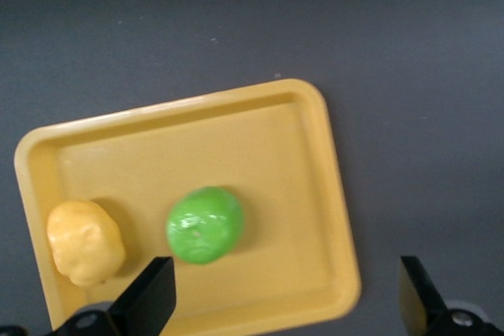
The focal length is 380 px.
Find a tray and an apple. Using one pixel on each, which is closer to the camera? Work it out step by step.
Tray: at (312, 194), depth ≈ 43.3 cm
Apple: at (204, 224), depth ≈ 36.9 cm
Compare the depths: 36.9 < 43.3
Answer: apple
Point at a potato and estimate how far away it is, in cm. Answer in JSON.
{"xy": [84, 242], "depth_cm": 37.7}
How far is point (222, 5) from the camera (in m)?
0.420
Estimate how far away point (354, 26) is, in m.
0.426
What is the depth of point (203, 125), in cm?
42.4
